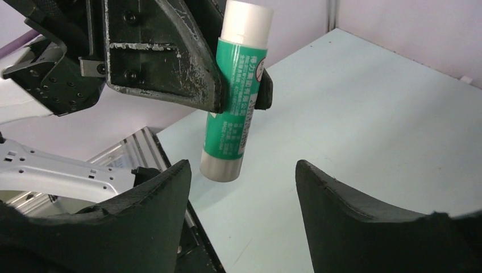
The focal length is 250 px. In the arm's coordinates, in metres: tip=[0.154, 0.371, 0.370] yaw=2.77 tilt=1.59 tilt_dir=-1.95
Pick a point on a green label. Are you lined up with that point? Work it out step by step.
Green label: pixel (240, 59)
Where the gripper would land if lowered vertically: (242, 165)
Offset right in the image ≈ 0.020 m
Offset up in the image ≈ -0.004 m
Image right, in the arm's axes = (cos(yaw), sin(yaw)) = (cos(2.77), sin(2.77)) = (-0.932, 0.363)
Image up, in the arm's axes = (-sin(yaw), cos(yaw)) = (-0.363, -0.932)
Move = offset right × image right + offset up × image up = 0.020 × (-0.932, 0.363) + (-0.004) × (-0.363, -0.932) = (-0.017, 0.011) m
Goal = tip + move = (0.154, 0.371) + (-0.017, 0.011) = (0.137, 0.382) m
Length of the move = √((-0.017)² + 0.011²) = 0.02025 m
Lined up (within 0.02 m)? 0.02025 ≥ 0.02, so no
